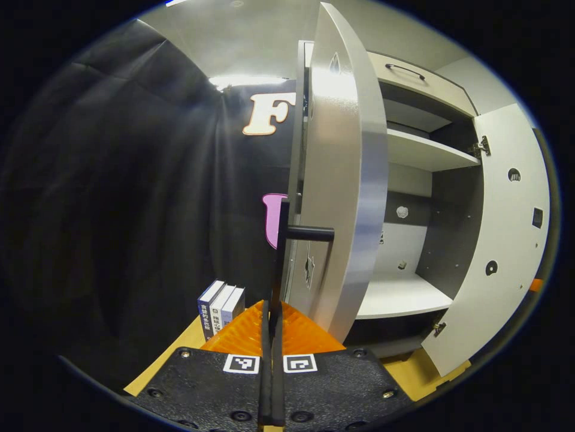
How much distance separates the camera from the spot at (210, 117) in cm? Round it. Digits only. 29
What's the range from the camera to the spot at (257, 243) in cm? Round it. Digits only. 31
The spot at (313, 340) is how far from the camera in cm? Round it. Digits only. 7
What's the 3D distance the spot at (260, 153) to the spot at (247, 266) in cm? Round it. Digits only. 22
